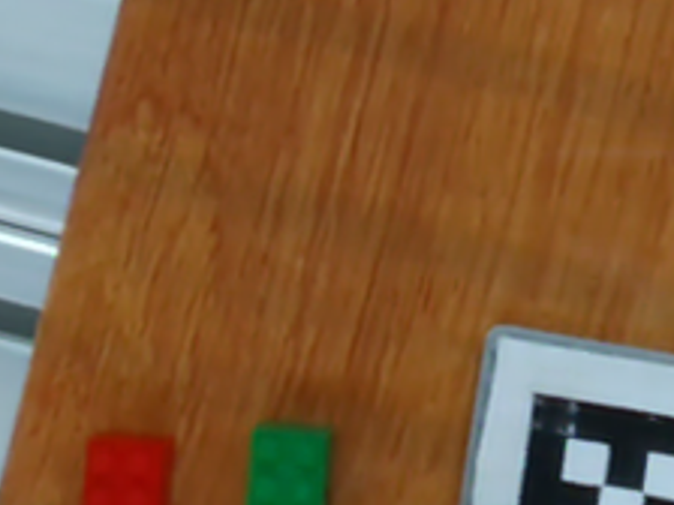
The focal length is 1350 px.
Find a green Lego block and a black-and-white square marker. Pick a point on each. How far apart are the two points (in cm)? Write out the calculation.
Green Lego block: at (290, 446), depth ~ 28.1 cm
Black-and-white square marker: at (651, 455), depth ~ 27.8 cm
Difference in the image plane ~ 7.4 cm
Depth difference = 28.1 - 27.8 = 0.3 cm
Total distance = sqrt(difference in the image plane**2 + depth difference**2) = sqrt(7.4**2 + 0.3**2) = 7.4 cm
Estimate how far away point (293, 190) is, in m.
0.289
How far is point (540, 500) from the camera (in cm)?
28.0
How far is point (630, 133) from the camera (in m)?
0.282
